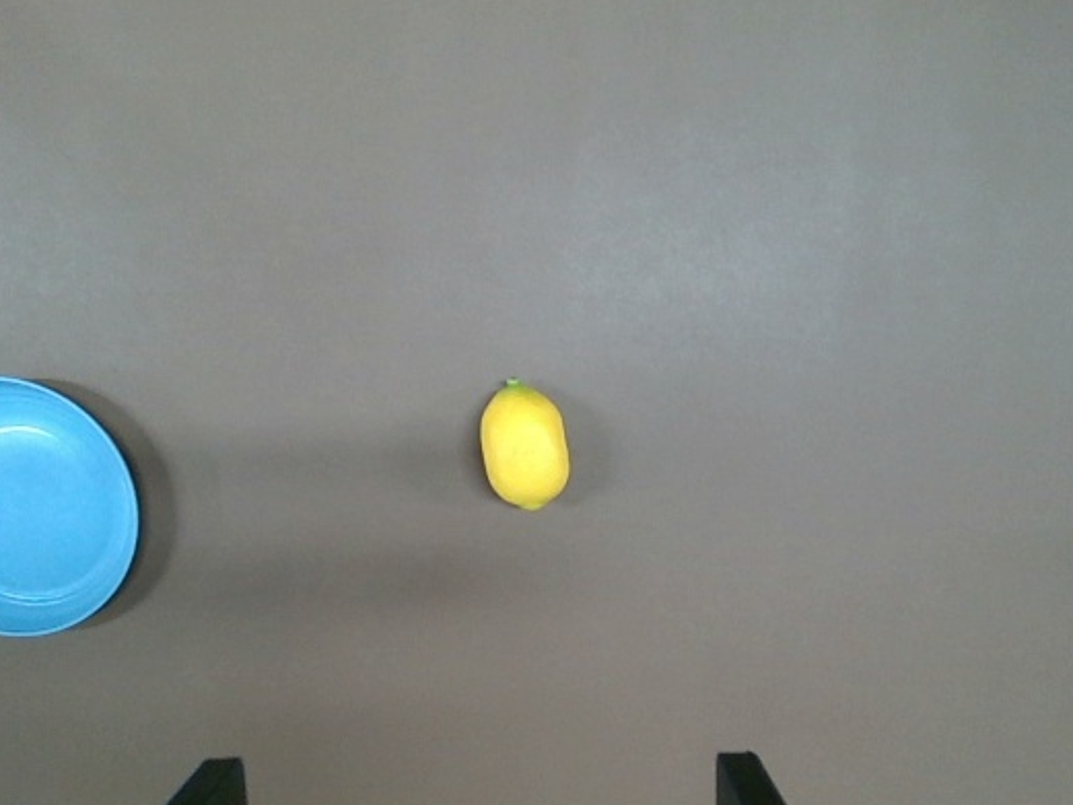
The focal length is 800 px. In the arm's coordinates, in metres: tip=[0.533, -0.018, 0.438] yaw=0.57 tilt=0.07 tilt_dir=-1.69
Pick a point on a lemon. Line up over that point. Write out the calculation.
Lemon: pixel (524, 441)
Going straight down, the gripper lands at: (538, 469)
Error right in the picture ≈ -0.009 m
Error up in the picture ≈ 0.019 m
Picture right, in the arm's axes = (cos(yaw), sin(yaw)) = (cos(0.57), sin(0.57)) = (0.842, 0.540)
Picture up, in the arm's axes = (-sin(yaw), cos(yaw)) = (-0.540, 0.842)
Move = error right × picture right + error up × picture up = -0.009 × (0.842, 0.540) + 0.019 × (-0.540, 0.842) = (-0.018, 0.011) m
Target = tip + move = (0.533, -0.018) + (-0.018, 0.011) = (0.515, -0.007) m
Length of the move = √((-0.018)² + 0.011²) = 0.021 m
Lined up before moving (within 0.02 m)? 0.021 ≥ 0.02, so no
